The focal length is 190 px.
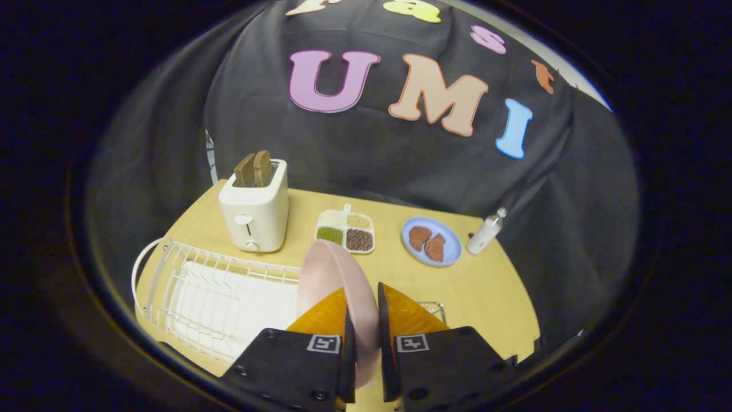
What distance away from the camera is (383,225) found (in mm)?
581

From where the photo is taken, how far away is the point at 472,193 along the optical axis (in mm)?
740

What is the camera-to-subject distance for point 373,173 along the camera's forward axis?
0.706m

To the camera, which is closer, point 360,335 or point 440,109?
point 360,335

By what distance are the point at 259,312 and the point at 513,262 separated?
1202 millimetres

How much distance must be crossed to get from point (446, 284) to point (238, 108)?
95.8 cm

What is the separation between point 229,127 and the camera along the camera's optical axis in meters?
0.500

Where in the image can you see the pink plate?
[334,280]

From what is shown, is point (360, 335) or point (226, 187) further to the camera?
point (226, 187)

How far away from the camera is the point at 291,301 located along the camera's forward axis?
288 mm

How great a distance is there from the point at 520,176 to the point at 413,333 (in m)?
0.925

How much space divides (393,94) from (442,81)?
192mm

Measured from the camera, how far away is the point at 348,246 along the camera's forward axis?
454 millimetres

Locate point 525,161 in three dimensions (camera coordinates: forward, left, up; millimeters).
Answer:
(603, -716, 273)

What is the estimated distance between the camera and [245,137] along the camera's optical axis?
1.802ft

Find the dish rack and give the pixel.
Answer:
(217,292)

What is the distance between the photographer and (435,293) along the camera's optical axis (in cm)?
39.9

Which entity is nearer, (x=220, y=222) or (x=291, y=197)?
(x=220, y=222)

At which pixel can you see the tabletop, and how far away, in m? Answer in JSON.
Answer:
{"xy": [486, 286], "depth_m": 0.437}

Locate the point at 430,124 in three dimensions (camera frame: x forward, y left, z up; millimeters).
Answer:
(575, -216, 365)
